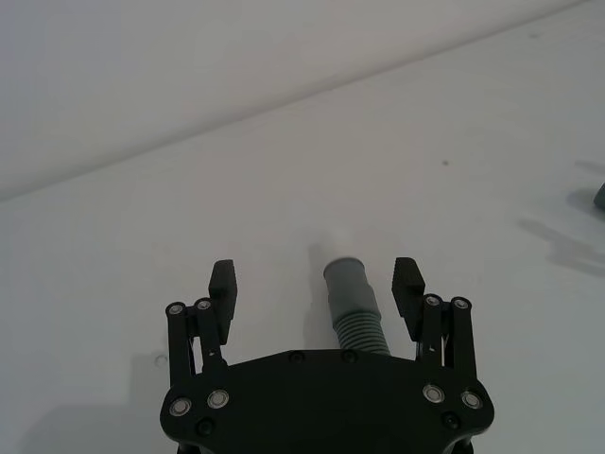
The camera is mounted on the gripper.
Pixel x=493, y=289 is farther from the camera than pixel x=460, y=393 by 121 mm.
The camera is separated from pixel x=410, y=427 by 92 mm.
In the depth comparison of pixel x=571, y=381 and pixel x=449, y=404, the closer one is pixel x=449, y=404.
Seen from the camera, pixel x=426, y=259 lies at a depth of 236 mm.
The estimated depth of pixel x=530, y=422 from the camera is 172 mm.
In the real scene, pixel x=410, y=427 and pixel x=530, y=422 are separated by 120 mm, point to point.
